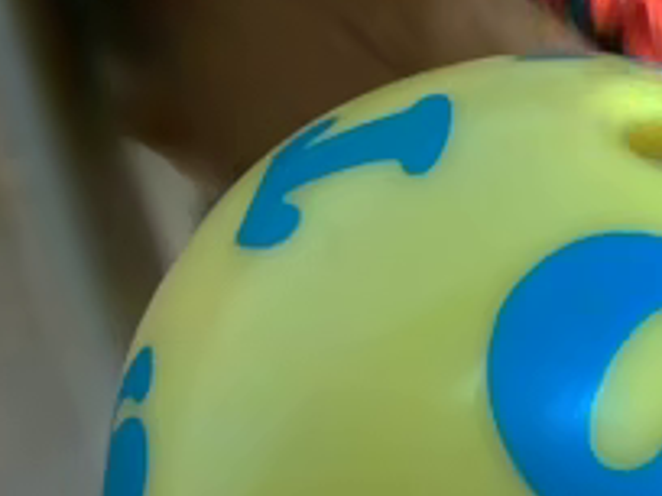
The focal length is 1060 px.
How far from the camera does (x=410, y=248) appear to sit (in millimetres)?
64

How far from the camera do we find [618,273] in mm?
60

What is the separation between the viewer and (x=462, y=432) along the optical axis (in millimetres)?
59

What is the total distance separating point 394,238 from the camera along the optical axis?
65mm

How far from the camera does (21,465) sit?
0.258 metres

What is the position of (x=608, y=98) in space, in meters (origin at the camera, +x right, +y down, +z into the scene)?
(0.018, -0.010, 0.067)

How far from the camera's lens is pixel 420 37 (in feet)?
0.575

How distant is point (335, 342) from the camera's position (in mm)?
63

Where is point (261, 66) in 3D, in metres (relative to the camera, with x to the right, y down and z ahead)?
(-0.011, -0.031, 0.182)

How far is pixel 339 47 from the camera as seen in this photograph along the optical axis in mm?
177

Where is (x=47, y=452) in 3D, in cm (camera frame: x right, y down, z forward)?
(-6.1, 4.5, 25.8)

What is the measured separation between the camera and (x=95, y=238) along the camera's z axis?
176 millimetres

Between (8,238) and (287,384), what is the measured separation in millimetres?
210

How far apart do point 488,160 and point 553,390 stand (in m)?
0.016
